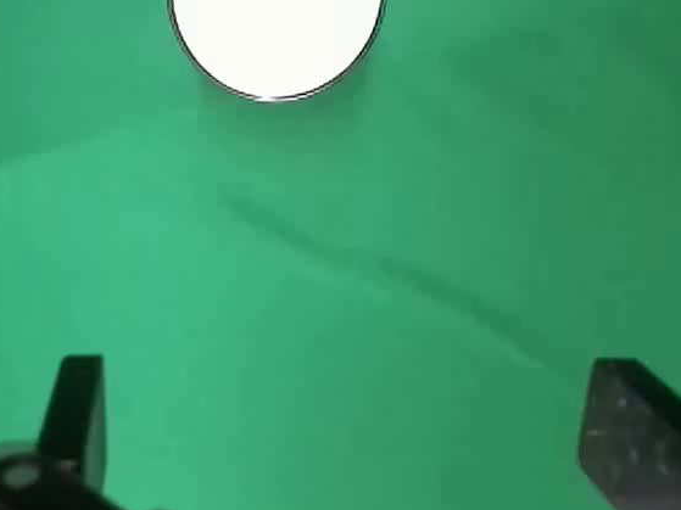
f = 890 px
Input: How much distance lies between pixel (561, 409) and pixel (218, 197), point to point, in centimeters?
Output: 26.6 cm.
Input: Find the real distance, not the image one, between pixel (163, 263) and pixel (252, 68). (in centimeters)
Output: 18.1 cm.
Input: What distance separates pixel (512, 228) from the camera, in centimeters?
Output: 55.3 cm.
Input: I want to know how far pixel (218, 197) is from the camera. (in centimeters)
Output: 54.0 cm.
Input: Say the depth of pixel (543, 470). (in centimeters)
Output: 64.3 cm.
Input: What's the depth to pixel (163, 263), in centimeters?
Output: 56.1 cm.
